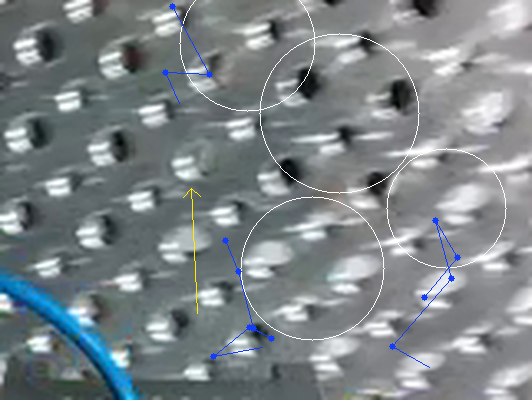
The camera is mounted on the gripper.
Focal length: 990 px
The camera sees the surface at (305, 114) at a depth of 21.7 cm.
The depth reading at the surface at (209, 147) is 22.0 cm.
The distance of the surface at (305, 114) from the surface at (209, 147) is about 2.2 cm.
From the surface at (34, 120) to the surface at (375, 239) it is 8.0 cm.
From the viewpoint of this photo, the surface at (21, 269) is 22.8 cm away.
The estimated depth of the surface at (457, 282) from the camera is 22.2 cm.
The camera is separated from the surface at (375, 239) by 22.1 cm.
